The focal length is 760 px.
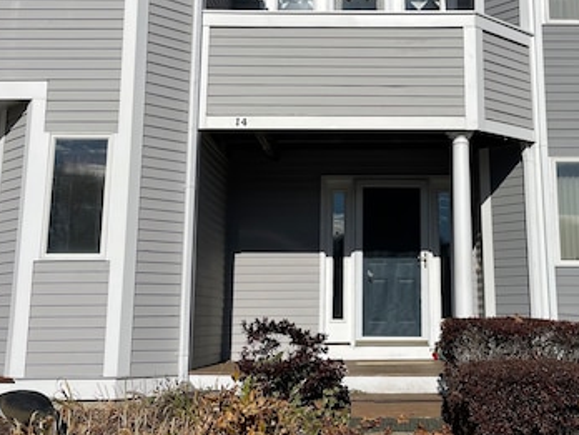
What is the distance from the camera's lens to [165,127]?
874 cm

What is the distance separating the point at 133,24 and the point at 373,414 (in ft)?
16.1

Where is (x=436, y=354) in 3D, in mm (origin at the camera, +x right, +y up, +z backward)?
(1773, -1631, -9118)

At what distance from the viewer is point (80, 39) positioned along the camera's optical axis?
8616 mm

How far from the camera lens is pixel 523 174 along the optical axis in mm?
9410

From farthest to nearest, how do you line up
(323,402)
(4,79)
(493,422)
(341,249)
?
(341,249), (4,79), (323,402), (493,422)

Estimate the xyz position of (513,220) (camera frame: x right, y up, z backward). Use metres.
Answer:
(2.85, -0.05, -9.45)

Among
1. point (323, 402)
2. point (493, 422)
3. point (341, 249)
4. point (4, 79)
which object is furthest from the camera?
point (341, 249)

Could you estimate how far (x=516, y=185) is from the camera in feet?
31.1

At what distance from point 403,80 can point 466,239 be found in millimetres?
2039

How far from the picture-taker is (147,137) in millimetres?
8582

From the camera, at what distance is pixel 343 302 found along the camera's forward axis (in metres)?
10.6

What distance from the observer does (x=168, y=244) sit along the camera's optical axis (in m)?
8.64

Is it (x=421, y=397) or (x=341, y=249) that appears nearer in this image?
(x=421, y=397)

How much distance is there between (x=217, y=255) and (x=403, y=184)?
2781 mm

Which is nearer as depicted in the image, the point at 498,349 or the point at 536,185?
the point at 498,349

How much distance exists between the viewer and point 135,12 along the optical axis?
337 inches

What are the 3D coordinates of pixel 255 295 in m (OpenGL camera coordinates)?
(-0.45, -1.06, -10.68)

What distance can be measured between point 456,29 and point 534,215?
2517 millimetres

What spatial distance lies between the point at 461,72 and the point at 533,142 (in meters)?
1.36

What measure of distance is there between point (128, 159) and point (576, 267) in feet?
17.9

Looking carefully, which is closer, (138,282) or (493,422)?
(493,422)

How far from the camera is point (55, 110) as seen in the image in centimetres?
854
